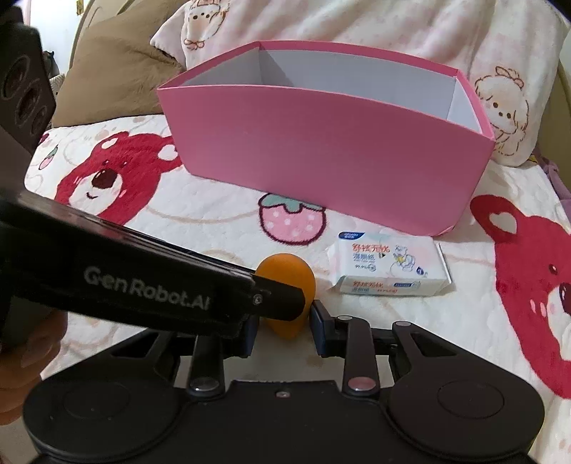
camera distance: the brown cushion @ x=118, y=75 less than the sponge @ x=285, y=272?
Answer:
no
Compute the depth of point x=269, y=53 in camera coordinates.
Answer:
0.311 metres
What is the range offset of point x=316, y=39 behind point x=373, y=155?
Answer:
0.120 metres
